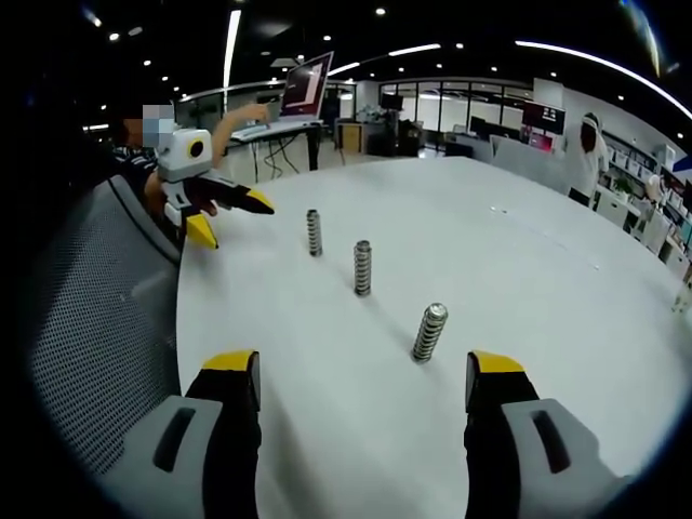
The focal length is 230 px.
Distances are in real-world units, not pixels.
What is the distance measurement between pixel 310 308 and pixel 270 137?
57.9cm

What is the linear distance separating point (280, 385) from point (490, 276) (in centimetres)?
25.8

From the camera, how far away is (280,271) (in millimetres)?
265

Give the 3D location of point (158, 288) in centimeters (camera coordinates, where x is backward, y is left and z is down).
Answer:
(-22.4, 26.6, 4.2)

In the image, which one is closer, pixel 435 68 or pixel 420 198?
pixel 420 198

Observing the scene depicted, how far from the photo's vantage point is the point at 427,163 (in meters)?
0.811

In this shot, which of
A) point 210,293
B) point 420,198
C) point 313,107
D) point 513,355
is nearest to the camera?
point 513,355

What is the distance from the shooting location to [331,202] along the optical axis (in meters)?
0.452

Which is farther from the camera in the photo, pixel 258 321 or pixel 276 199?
pixel 276 199

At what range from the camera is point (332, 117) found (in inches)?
201.09

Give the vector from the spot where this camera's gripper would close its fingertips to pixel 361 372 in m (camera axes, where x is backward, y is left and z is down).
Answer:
(-0.033, -0.002, 0.026)

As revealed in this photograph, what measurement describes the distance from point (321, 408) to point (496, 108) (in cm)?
592.4

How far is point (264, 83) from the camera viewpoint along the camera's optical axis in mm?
4483

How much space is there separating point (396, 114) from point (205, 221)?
18.435 ft

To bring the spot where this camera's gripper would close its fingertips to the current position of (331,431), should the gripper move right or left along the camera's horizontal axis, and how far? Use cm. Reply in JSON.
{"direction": "left", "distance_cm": 1.9}

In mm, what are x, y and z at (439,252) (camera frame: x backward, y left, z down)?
(-297, -116, -6)

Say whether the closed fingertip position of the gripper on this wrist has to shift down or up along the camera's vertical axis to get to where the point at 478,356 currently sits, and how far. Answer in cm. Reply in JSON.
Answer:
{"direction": "up", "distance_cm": 2.2}

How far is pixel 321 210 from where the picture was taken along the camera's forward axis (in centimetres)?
42.0

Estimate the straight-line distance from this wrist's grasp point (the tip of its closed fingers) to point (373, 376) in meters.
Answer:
0.042

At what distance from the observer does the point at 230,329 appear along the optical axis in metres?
0.190

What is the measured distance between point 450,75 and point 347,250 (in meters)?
6.429

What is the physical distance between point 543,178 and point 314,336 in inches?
49.65

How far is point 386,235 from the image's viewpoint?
336 millimetres

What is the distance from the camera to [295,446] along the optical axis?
0.108 metres

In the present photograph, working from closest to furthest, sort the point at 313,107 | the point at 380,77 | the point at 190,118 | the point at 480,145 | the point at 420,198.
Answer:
1. the point at 420,198
2. the point at 313,107
3. the point at 480,145
4. the point at 190,118
5. the point at 380,77

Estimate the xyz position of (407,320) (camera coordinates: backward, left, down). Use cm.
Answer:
(-20.1, -4.9, 5.8)

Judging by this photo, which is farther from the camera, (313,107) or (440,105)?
(440,105)
